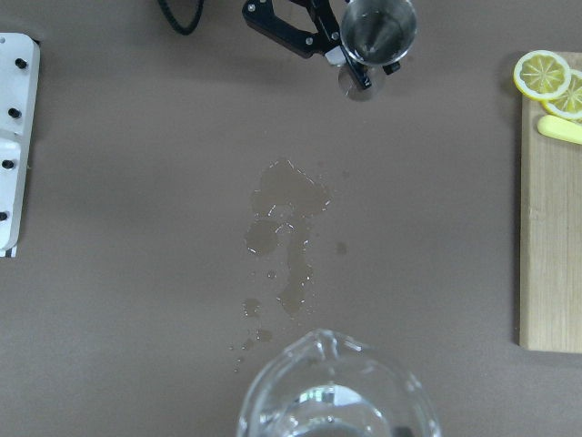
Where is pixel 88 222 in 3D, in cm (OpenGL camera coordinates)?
(-23.6, -0.6, -48.8)

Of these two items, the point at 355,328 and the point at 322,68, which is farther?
the point at 322,68

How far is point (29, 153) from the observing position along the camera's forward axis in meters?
0.499

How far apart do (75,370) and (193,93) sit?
1.130 feet

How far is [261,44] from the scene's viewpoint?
503 mm

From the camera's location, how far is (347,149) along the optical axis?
487 millimetres

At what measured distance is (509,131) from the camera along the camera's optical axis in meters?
0.481

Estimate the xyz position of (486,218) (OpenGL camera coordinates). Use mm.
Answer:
(218, -2, -473)

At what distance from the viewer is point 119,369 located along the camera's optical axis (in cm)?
47.0

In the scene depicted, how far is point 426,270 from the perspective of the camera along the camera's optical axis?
46.9 centimetres

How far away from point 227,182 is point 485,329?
33.0 centimetres

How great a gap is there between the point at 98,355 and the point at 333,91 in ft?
1.324

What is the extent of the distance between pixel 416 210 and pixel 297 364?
21.7cm

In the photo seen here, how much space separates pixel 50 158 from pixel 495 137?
519mm

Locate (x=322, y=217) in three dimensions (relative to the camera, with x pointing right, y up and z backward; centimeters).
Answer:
(3.5, 0.0, -48.0)

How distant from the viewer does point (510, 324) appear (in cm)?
46.0

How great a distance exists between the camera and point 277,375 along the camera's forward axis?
1.515ft

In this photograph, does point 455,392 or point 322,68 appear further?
point 322,68

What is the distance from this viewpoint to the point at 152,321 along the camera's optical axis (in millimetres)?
474

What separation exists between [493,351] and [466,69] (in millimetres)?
321
